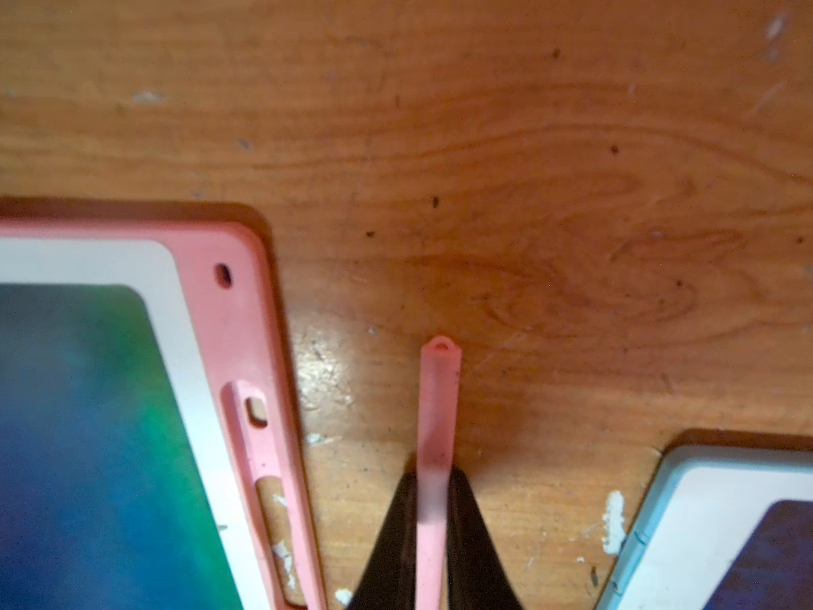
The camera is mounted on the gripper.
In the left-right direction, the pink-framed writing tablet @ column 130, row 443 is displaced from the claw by 7.8 centimeters left.
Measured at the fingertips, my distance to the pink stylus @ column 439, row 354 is 4.3 centimeters.
